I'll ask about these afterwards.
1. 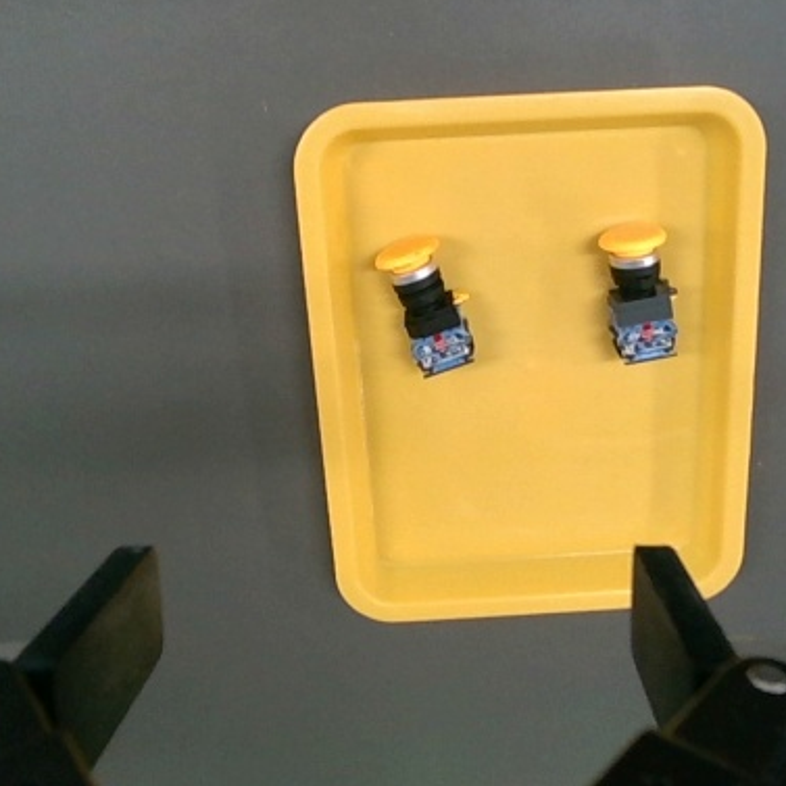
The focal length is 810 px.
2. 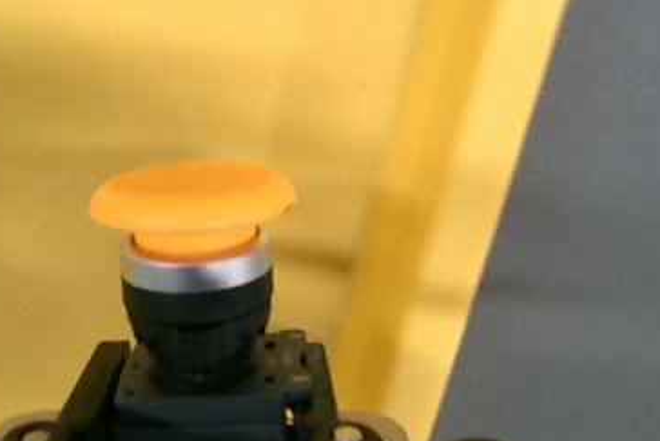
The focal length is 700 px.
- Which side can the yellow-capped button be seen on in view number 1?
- right
